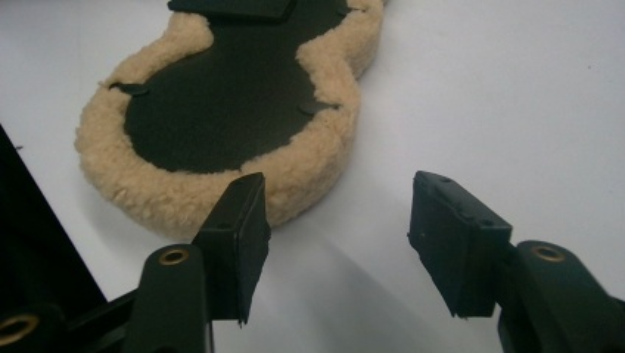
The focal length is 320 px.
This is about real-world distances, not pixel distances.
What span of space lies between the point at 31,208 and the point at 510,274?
19.6cm

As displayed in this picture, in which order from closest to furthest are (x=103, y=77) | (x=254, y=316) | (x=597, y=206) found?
(x=254, y=316) → (x=597, y=206) → (x=103, y=77)

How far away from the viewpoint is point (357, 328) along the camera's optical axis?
116mm

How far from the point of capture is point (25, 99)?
19.4 centimetres

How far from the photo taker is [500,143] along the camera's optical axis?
0.543ft

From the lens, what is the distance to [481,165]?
157mm

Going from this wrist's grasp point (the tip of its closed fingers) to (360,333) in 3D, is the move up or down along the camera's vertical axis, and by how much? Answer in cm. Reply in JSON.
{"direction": "down", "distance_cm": 5.0}

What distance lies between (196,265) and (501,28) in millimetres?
260

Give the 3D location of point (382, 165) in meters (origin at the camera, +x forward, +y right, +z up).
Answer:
(0.158, 0.035, 0.005)

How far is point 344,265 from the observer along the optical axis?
5.12 inches

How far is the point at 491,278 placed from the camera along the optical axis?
70 mm

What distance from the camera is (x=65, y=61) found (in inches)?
8.51

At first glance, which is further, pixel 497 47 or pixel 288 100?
pixel 497 47

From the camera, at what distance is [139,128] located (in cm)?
14.1

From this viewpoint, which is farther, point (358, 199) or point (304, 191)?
point (358, 199)

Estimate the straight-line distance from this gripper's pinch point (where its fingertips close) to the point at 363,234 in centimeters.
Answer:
3.4

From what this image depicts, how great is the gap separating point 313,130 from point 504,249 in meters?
0.084

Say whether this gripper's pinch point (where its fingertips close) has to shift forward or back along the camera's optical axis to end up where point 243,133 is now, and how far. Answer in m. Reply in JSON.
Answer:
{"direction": "forward", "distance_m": 0.025}

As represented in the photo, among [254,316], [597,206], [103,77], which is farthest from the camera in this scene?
[103,77]

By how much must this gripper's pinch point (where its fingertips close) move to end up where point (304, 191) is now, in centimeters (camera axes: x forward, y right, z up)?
(1.4, -1.2, 0.0)

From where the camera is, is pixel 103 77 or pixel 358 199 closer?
pixel 358 199

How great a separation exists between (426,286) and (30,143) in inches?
8.37

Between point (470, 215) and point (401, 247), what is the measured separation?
66mm

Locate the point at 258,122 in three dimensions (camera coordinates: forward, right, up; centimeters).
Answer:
(14.1, -2.3, 2.4)

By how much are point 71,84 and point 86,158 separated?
0.106m

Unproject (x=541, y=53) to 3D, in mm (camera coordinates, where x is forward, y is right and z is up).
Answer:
(210, 152, 81)

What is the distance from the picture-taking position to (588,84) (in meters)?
0.191
